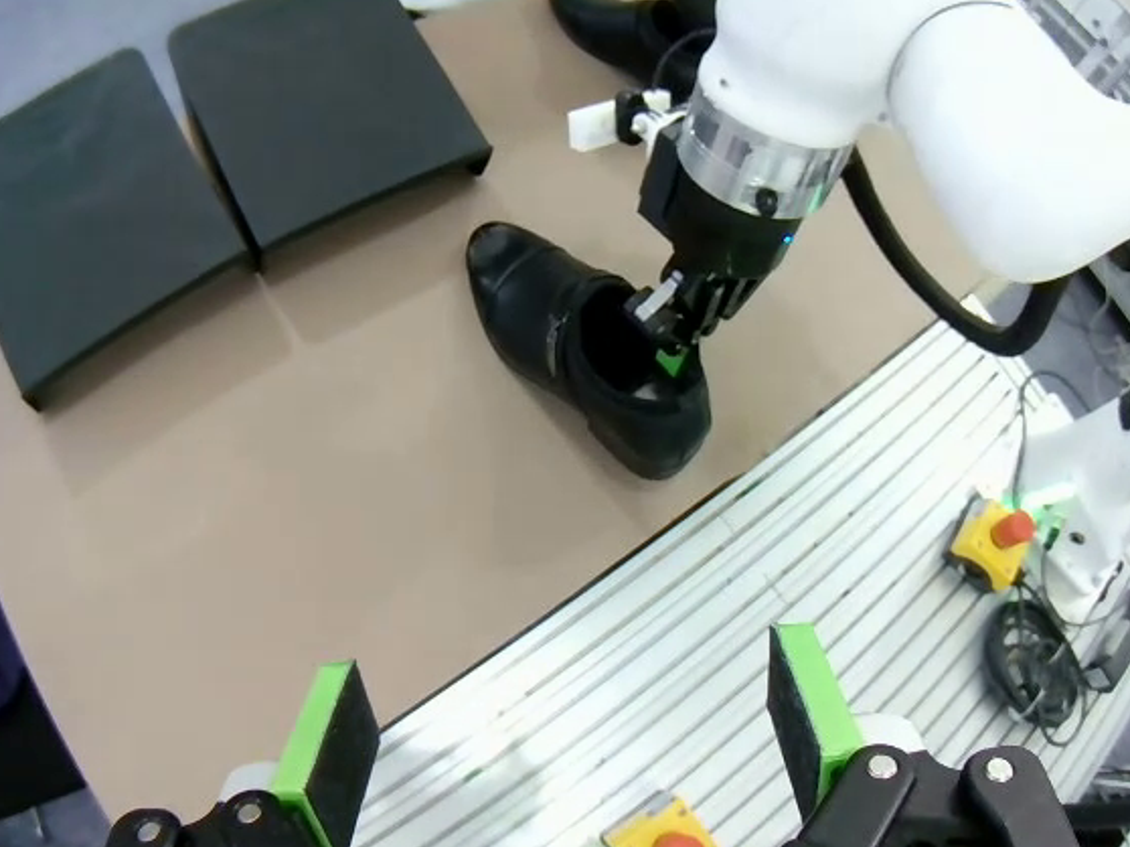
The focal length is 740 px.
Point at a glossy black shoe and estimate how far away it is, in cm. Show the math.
Position in the image: (557, 327)
Edge pixels: (546, 387), (632, 287)
Size in pixels = √((632 − 546)² + (387 − 287)²) = 132 px
True size ≈ 9.7 cm
Depth = focal length × true size / size in pixels = 740 × 9.7 / 132 = 54.4 cm
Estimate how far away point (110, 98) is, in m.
0.487
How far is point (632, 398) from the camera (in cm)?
49.9
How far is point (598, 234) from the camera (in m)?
0.652
